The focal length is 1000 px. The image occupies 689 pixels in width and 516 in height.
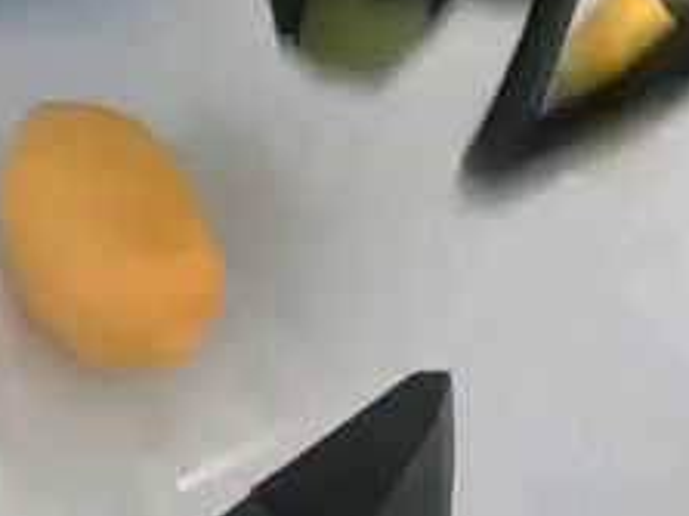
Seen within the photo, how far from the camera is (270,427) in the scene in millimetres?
308

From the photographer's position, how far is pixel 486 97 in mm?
403

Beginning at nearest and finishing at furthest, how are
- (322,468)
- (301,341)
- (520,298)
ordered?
(322,468) < (301,341) < (520,298)

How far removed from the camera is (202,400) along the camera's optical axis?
0.30m

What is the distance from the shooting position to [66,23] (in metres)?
0.34

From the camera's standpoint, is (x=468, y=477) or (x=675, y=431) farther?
(x=675, y=431)

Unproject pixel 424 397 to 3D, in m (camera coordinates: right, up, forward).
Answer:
(0.008, -0.014, 0.100)

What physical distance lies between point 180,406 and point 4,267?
61mm

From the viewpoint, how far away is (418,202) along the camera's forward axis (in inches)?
14.40

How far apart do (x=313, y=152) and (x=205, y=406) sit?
100 mm

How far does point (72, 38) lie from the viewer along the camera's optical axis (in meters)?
0.34

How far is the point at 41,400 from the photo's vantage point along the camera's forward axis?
0.29 metres

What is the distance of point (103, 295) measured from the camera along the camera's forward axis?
0.26 metres

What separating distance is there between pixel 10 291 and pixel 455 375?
0.14 metres

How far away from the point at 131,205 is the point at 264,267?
7.1cm

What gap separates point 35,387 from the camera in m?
0.29

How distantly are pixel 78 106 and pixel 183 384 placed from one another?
8.3 centimetres

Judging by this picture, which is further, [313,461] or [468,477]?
[468,477]

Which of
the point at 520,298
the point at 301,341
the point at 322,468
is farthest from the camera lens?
the point at 520,298

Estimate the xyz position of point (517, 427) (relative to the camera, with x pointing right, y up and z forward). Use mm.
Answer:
(60, -58, 342)

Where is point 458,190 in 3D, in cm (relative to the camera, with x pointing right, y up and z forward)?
(4.4, 2.6, 37.5)

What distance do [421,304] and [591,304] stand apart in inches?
2.93
